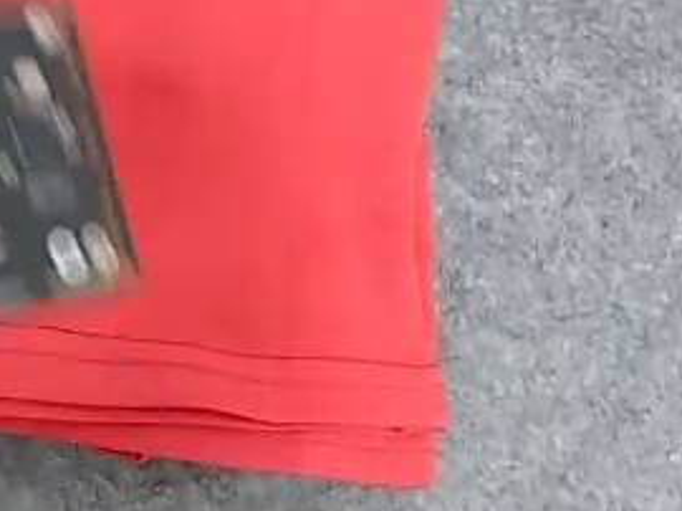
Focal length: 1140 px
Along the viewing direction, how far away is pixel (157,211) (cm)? approximately 29.2 cm
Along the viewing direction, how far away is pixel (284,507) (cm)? approximately 31.8 cm
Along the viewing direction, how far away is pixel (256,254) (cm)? approximately 30.4 cm
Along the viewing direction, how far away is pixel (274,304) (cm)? approximately 30.2 cm
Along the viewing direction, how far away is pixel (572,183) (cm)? approximately 40.1 cm
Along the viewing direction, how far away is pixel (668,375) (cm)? approximately 40.0 cm
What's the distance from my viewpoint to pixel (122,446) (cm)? approximately 27.6 cm
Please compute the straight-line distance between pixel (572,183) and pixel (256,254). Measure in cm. approximately 14.0 cm
